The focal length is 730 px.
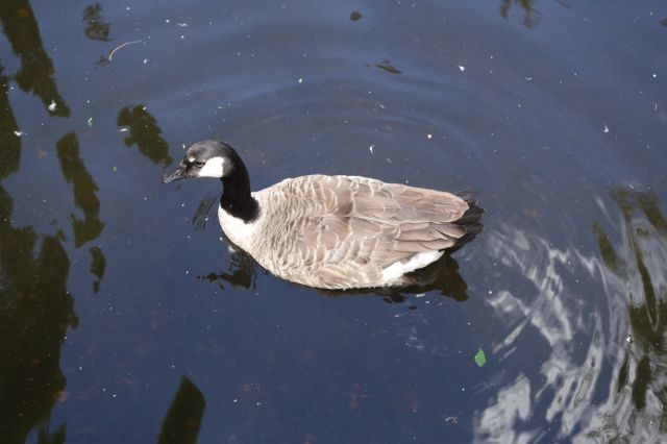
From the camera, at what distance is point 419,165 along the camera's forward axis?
719cm

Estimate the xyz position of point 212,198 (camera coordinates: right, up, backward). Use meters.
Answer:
(-1.18, 0.23, -7.07)

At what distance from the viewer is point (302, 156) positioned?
7.29 m

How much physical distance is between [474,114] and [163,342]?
12.8 ft

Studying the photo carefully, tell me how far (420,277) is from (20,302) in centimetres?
344

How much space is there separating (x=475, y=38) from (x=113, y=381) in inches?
210

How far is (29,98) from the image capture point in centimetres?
761

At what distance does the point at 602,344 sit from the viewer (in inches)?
233

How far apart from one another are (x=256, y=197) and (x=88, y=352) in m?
1.94

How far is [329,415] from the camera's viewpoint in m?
5.60

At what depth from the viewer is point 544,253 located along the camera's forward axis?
256 inches

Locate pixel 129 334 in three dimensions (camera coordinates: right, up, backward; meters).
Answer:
(-1.68, -0.92, -6.02)

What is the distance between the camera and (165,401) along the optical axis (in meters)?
5.66

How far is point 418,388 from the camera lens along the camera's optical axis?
18.9ft

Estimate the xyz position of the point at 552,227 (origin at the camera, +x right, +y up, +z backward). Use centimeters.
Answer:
(201, -5, -669)

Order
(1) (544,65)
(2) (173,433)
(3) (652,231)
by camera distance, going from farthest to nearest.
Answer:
(1) (544,65) > (3) (652,231) > (2) (173,433)

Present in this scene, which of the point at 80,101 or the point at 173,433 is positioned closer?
the point at 173,433

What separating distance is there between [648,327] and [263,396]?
10.5 ft

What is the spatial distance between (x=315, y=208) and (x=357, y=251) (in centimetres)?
51

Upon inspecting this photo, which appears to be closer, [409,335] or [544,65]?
[409,335]

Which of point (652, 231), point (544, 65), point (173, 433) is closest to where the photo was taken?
point (173, 433)

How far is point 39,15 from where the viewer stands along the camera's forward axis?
8359 mm
